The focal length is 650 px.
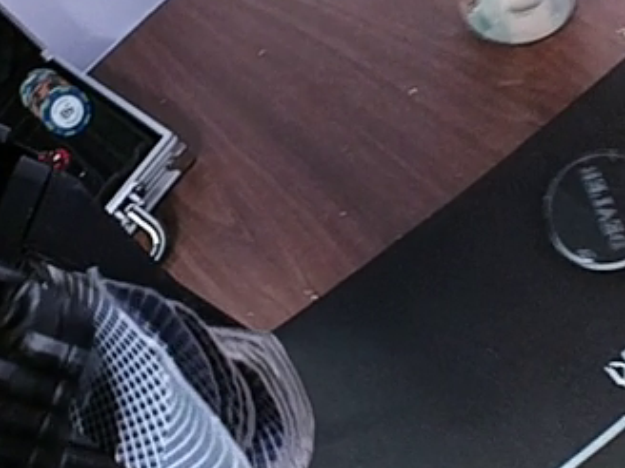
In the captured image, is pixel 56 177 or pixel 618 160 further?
pixel 618 160

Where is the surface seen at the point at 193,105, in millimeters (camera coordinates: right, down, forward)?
(-87, -95, 464)

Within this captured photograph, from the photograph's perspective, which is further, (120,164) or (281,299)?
(120,164)

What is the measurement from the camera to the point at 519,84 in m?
0.362

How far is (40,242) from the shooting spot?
151 millimetres

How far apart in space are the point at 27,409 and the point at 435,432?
0.792 feet

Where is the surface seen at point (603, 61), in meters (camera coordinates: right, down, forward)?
(0.172, -0.098, 0.345)

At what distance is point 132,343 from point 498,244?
23.1 cm

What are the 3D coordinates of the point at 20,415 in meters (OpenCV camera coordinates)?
(-0.039, 0.025, 0.080)

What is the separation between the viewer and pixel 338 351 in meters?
0.328

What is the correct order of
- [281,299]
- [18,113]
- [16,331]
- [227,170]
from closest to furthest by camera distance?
[16,331] → [281,299] → [227,170] → [18,113]

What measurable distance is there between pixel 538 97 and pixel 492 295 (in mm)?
122

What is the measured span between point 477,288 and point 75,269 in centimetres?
21.4

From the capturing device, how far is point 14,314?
8.3 cm

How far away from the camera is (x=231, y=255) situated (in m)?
0.389

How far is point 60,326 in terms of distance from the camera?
0.282 ft

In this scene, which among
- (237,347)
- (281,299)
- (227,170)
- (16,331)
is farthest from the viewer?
(227,170)

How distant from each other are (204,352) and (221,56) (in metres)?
0.383

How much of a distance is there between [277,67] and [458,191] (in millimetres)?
173

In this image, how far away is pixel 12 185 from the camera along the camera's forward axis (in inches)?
5.81

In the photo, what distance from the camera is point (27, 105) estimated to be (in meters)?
0.502

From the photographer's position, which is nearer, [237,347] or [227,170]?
[237,347]

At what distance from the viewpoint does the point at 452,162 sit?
14.08 inches
